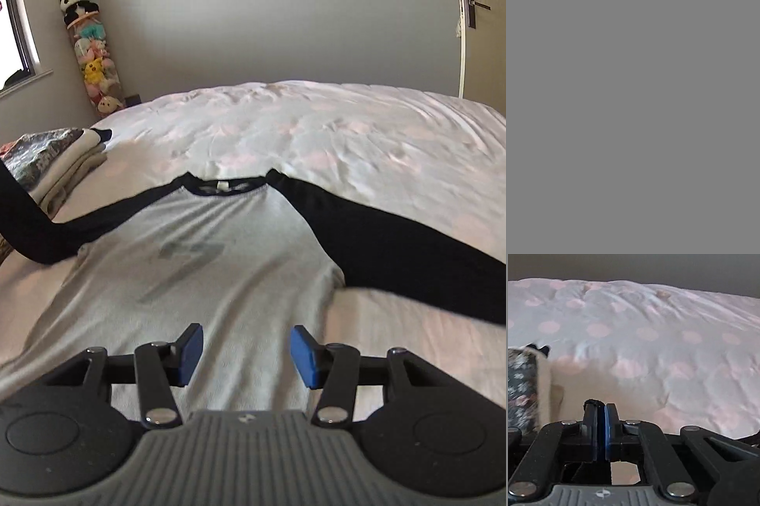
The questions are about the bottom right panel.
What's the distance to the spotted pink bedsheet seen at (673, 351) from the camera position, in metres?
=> approx. 0.793 metres
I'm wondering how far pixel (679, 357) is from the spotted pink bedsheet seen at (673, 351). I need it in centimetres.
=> approx. 2.9 centimetres
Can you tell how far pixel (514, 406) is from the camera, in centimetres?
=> approx. 40.7 centimetres
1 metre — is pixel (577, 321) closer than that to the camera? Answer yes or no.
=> yes
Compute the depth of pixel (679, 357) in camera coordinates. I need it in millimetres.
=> approx. 778 millimetres
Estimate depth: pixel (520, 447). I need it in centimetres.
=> approx. 8.7 centimetres
